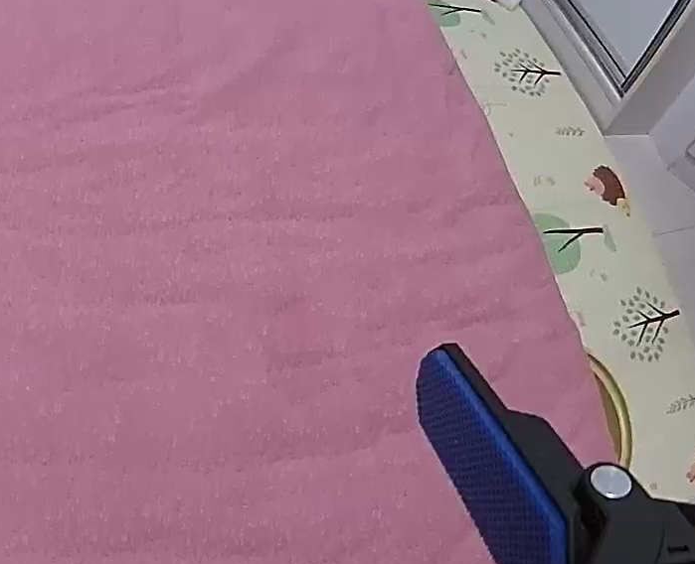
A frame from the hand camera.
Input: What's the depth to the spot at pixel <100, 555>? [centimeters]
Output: 38.7
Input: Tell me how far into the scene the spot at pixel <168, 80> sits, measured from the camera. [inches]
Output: 23.3
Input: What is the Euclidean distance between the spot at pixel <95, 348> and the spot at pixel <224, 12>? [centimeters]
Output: 43.2
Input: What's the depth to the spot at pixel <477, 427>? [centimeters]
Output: 10.8
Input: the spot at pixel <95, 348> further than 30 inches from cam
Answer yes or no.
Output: no
